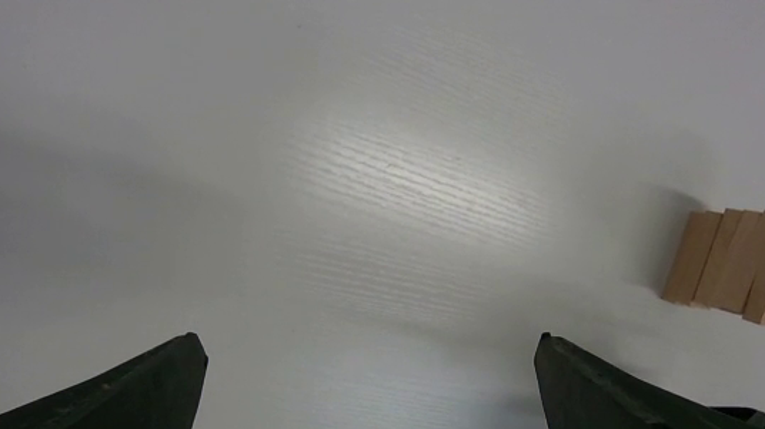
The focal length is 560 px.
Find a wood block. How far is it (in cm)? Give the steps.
Pixel: (702, 225)
Opposite edges: (675, 302), (707, 212)
Span in the image = √((707 − 675)² + (302 − 212)²) = 96 px
True span ≈ 7.4 cm
Depth = focal length × true span ÷ span in the image = 560 × 7.4 ÷ 96 = 43.2 cm
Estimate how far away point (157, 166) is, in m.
0.305
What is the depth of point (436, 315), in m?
0.388
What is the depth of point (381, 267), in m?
0.365
